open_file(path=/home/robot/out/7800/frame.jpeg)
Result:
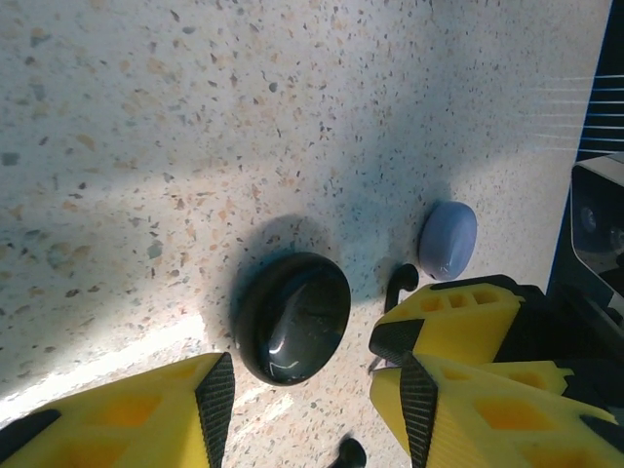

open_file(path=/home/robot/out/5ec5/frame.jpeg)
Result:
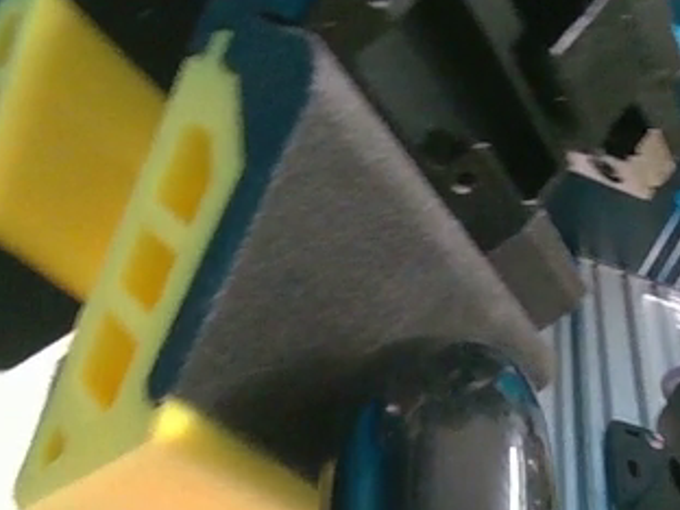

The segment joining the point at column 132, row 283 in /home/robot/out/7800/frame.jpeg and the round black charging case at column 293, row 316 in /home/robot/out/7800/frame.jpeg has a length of 5.0 cm.
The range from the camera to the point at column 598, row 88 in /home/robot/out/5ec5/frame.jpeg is 9.9 cm.
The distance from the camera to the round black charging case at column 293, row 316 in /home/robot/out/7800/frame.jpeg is 12.5 cm.
